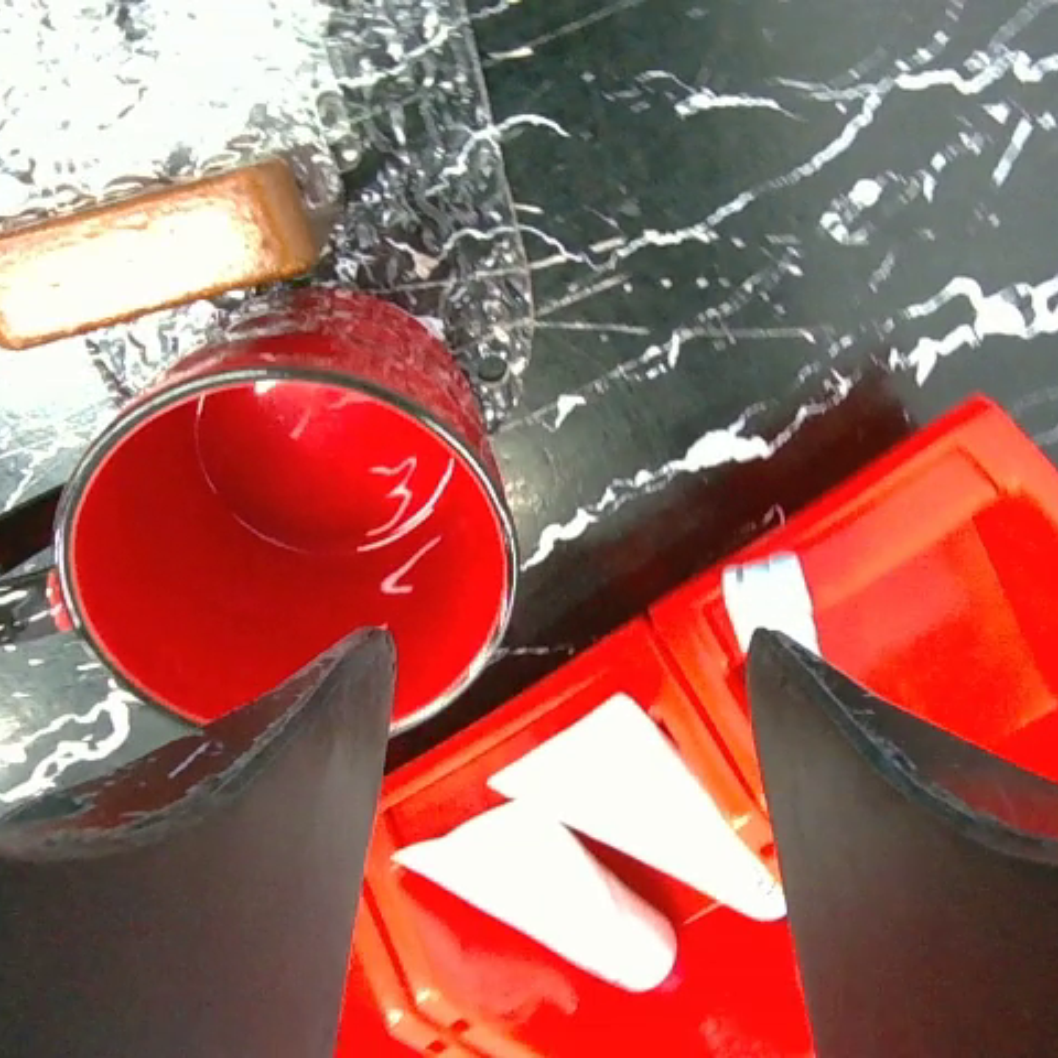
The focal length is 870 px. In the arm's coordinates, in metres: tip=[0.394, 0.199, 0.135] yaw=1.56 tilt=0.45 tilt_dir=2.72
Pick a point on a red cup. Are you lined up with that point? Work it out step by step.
Red cup: pixel (278, 532)
Spot straight below the gripper: (499, 424)
Gap right in the picture ≈ -0.065 m
Gap up in the picture ≈ -0.021 m
Picture right, in the arm's axes = (cos(yaw), sin(yaw)) = (cos(1.56), sin(1.56)) = (0.011, 1.000)
Picture up, in the arm's axes = (-sin(yaw), cos(yaw)) = (-1.000, 0.011)
Move = gap right * picture right + gap up * picture up = -0.065 * (0.011, 1.000) + (-0.021) * (-1.000, 0.011) = (0.020, -0.065) m
New position = tip + move = (0.394, 0.199) + (0.020, -0.065) = (0.414, 0.134) m
Length of the move = sqrt(0.020^2 + (-0.065)^2) = 0.068 m
Lined up (within 0.02 m)? 0.068 >= 0.02, so no
